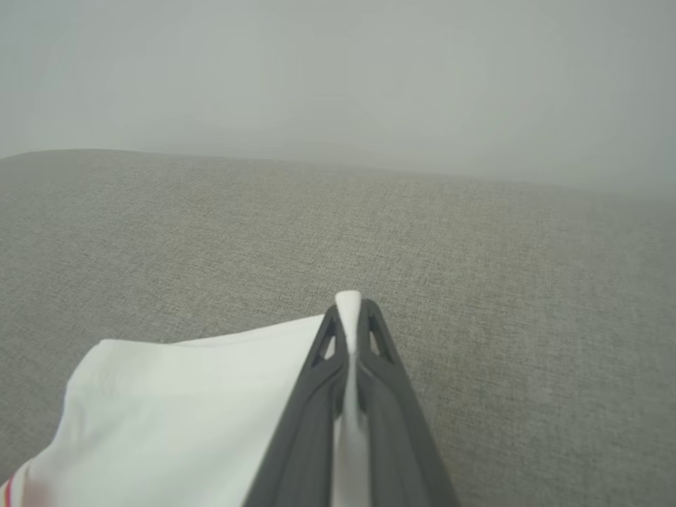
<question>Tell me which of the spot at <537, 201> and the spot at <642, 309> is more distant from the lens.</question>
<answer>The spot at <537, 201></answer>
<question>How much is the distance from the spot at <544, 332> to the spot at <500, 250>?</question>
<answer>1.9 in</answer>
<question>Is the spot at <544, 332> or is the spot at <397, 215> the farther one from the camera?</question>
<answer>The spot at <397, 215></answer>
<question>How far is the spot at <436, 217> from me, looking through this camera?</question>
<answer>7.7 in</answer>
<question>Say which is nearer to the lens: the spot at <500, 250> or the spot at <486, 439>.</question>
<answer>The spot at <486, 439></answer>
